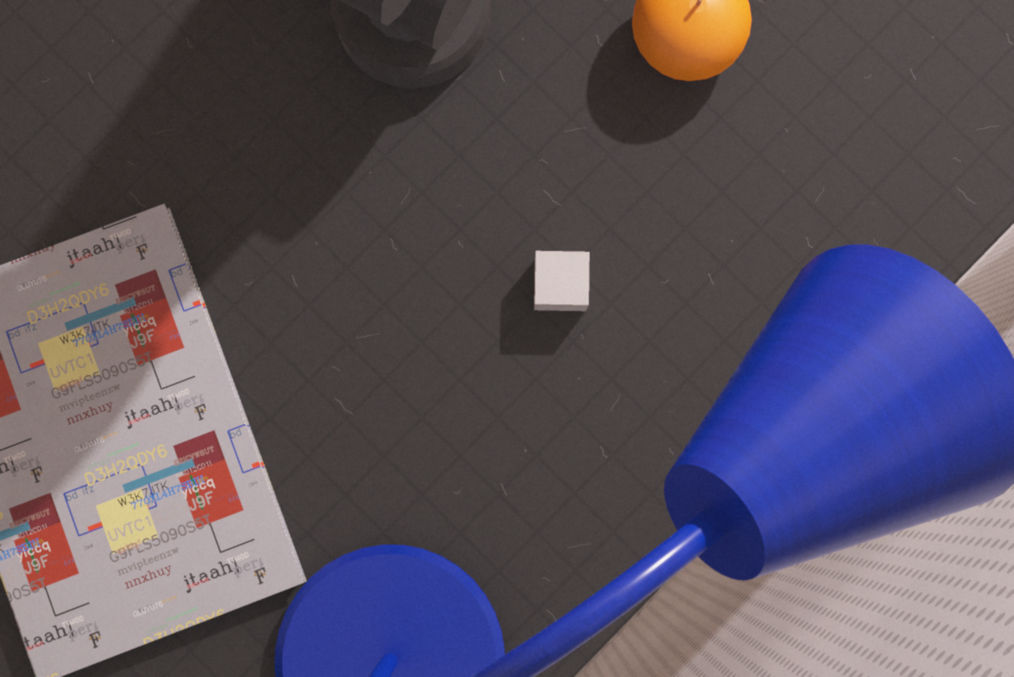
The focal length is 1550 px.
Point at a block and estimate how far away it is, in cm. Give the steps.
Location: (562, 281)
Edge pixels: (561, 310), (562, 251)
Apparent size = √((562 − 561)² + (310 − 251)²) = 59 px
True size ≈ 3.4 cm
Depth = focal length × true size / apparent size = 1550 × 3.4 / 59 = 89.3 cm
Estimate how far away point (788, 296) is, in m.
0.49
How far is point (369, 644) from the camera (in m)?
0.87
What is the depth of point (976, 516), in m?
0.85
